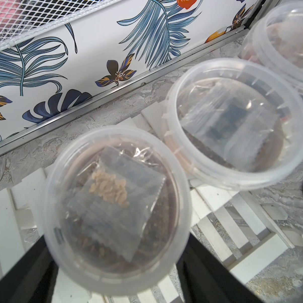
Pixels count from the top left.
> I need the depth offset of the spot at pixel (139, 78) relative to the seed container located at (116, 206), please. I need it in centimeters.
45.0
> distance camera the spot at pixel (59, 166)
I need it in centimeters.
7.7
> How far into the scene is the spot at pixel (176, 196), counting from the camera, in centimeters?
8.5
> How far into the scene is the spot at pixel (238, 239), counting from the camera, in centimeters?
28.5
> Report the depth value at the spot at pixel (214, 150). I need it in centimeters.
9.4
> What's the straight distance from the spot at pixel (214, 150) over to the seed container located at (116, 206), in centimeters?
5.6
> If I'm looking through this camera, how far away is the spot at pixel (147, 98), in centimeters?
50.4
